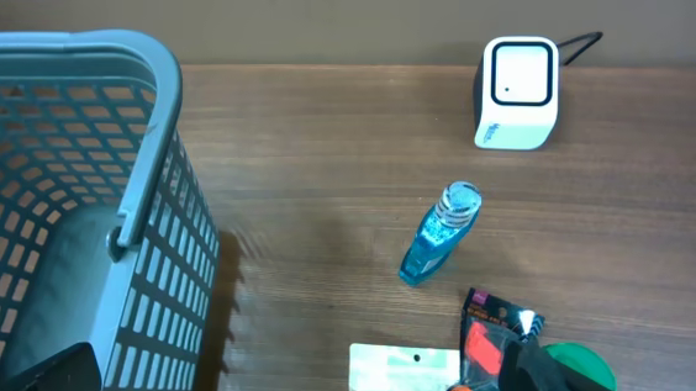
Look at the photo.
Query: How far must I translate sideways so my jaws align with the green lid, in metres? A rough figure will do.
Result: 0.24 m right.
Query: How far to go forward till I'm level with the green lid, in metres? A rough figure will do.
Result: Estimated 0.20 m.
